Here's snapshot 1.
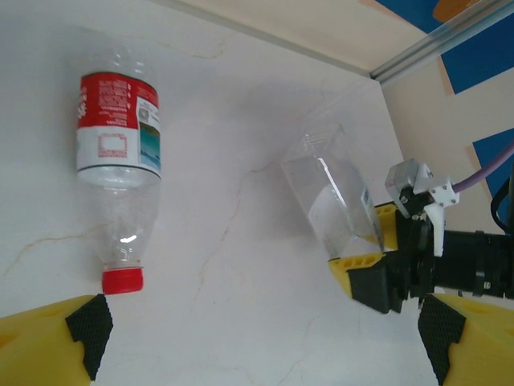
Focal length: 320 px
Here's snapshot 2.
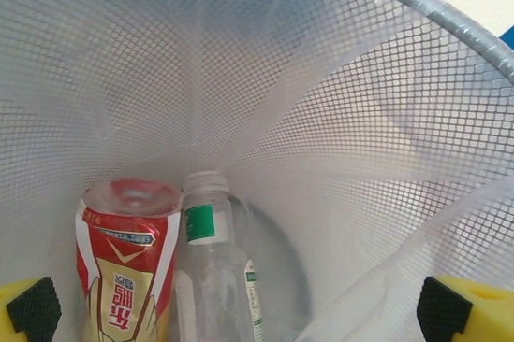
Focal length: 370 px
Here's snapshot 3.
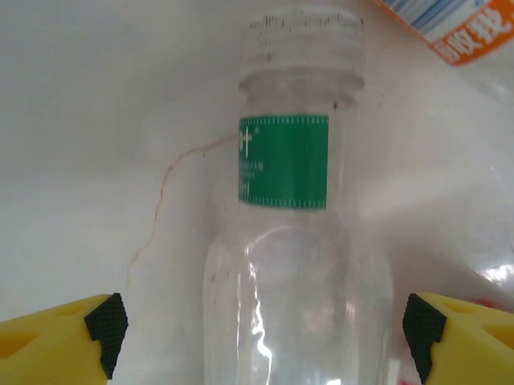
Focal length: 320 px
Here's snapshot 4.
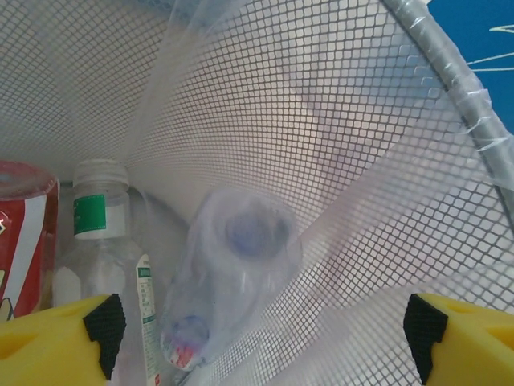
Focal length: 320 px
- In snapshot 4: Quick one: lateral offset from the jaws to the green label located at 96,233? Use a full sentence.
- The left/right gap between the gripper fingers and the green label located at 96,233 measures 122 mm left.
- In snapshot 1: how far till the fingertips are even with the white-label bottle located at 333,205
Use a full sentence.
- Ignoring sideways offset, the white-label bottle located at 333,205 is ahead of the fingertips along the tool axis by 211 mm.
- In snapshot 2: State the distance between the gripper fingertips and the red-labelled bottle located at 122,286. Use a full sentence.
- The red-labelled bottle located at 122,286 sits 159 mm from the gripper's fingertips.
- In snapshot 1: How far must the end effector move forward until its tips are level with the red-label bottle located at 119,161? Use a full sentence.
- Moving straight along its axis, the tool tip reaches the level of the red-label bottle located at 119,161 after 175 mm.
